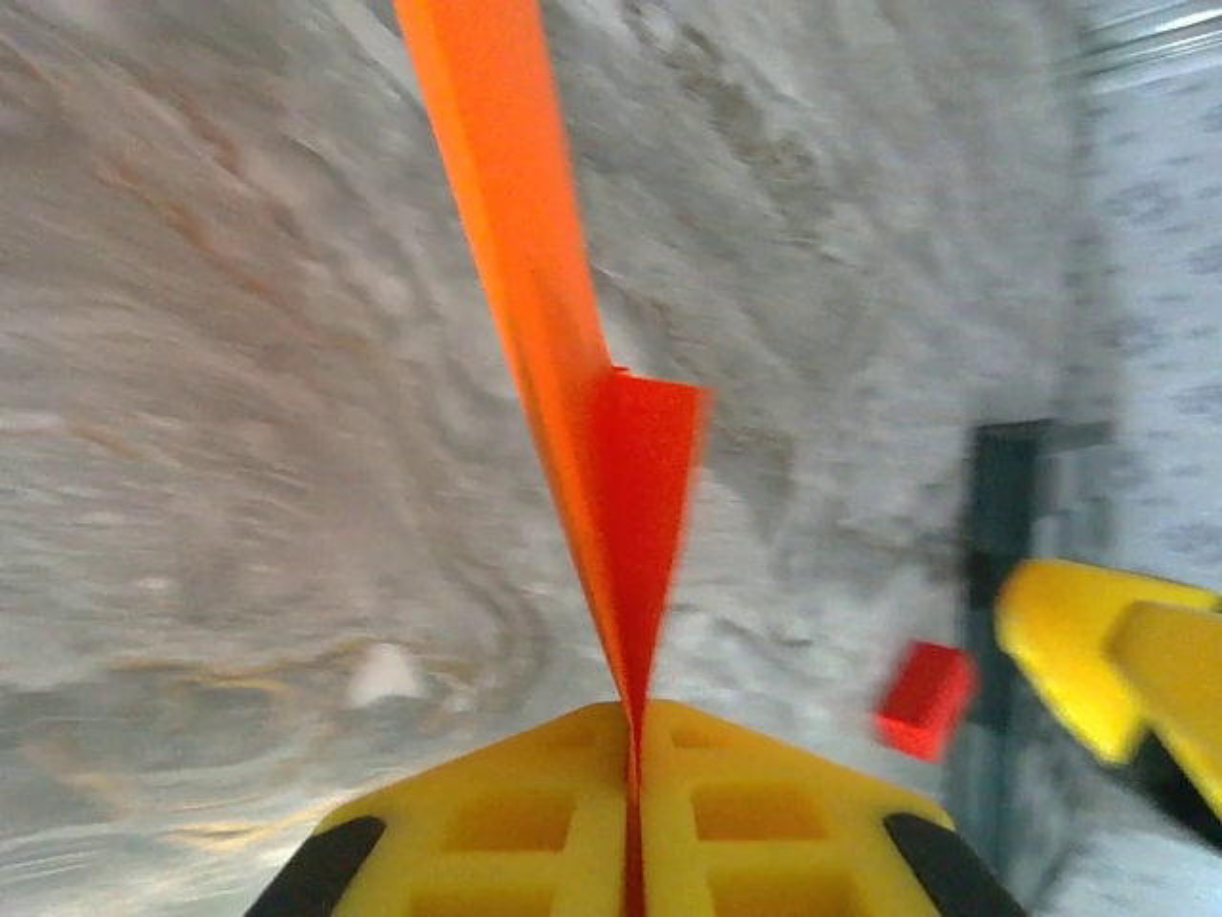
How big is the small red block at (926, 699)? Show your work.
Real size ≈ 6.6 cm
Endpoints: (901, 751), (952, 648)
Apparent size = √((952 - 901)² + (751 - 648)²) = 115 px
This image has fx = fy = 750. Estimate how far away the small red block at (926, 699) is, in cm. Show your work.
Depth = focal length × real size / apparent size = 750 × 6.6 / 115 = 43.0 cm
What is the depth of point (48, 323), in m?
0.15
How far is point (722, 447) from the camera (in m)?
0.31
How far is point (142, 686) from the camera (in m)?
0.17
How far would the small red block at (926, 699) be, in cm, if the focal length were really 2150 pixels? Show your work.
Depth = focal length × real size / apparent size = 2150 × 6.6 / 115 = 123.4 cm
